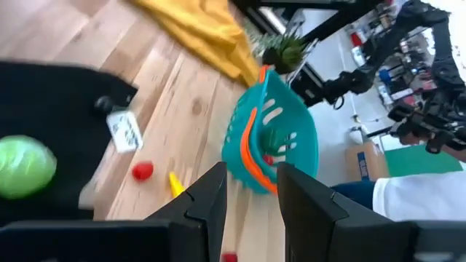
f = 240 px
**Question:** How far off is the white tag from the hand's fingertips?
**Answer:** About 25.0 cm.

